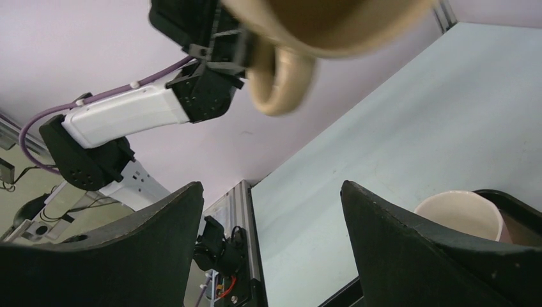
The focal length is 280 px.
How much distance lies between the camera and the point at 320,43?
110 millimetres

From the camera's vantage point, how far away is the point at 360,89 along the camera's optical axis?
801mm

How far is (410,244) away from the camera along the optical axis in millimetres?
76

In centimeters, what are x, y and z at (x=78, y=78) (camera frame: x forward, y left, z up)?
(67.0, 48.0, 18.6)

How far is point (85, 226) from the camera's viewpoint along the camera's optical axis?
2.762ft

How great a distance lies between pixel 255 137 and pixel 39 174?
2.027ft

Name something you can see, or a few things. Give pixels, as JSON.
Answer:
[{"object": "mug", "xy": [326, 22]}]

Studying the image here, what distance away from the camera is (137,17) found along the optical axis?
2.043 feet

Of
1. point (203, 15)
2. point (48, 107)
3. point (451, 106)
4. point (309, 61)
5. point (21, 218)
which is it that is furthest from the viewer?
point (48, 107)

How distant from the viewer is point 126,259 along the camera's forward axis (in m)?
0.071

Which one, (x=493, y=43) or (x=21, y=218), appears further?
(x=21, y=218)

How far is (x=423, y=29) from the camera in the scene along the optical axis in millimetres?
741

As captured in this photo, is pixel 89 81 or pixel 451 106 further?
pixel 89 81

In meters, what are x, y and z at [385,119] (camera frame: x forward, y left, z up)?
(0.628, -0.258, 0.081)

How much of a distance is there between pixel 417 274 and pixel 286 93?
0.287 ft

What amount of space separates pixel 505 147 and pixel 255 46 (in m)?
0.441

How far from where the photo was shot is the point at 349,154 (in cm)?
63.2

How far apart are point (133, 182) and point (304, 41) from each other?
1.425 feet
